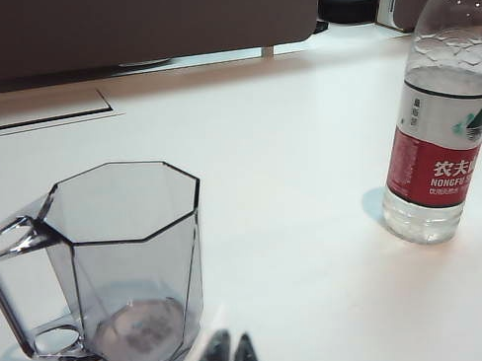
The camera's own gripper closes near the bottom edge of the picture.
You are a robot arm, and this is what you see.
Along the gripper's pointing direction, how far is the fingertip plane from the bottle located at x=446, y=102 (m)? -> 0.231m
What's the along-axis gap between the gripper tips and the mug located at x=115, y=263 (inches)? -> 3.9in
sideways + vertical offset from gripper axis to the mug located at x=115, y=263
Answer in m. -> Left by 0.068m, down by 0.061m
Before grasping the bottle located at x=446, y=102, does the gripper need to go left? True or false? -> False
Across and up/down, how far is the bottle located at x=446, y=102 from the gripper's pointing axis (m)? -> Right by 0.124m, down by 0.029m
